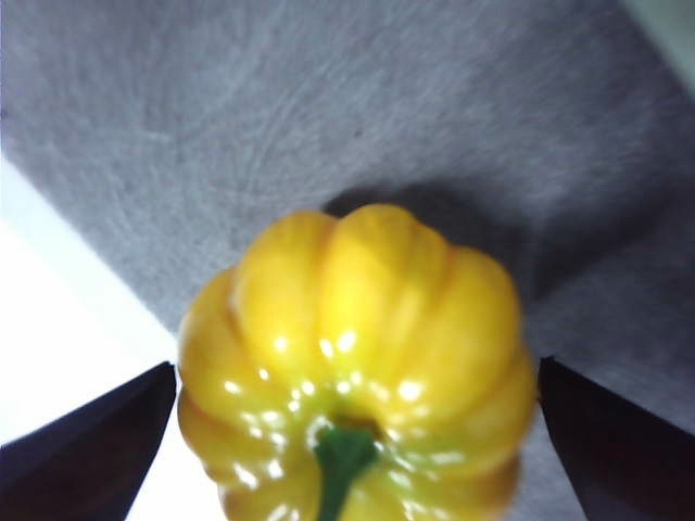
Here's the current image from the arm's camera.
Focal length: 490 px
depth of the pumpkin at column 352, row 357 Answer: 8.7 cm
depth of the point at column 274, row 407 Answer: 9.0 cm
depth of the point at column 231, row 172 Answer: 13.6 cm
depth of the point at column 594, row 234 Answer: 12.4 cm
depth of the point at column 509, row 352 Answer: 9.3 cm
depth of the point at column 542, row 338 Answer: 13.4 cm
